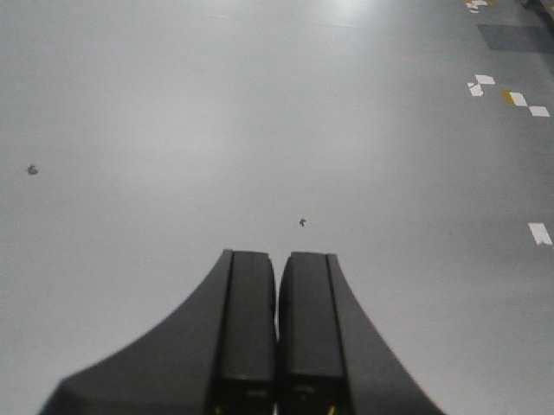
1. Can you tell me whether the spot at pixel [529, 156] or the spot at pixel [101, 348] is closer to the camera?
the spot at pixel [101, 348]
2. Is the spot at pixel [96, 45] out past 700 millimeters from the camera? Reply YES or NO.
YES
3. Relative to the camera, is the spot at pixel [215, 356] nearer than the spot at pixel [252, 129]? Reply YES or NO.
YES
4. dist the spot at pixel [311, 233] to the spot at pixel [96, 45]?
around 991 millimeters
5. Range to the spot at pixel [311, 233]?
around 1185 millimeters
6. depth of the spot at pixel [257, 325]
around 94 millimeters
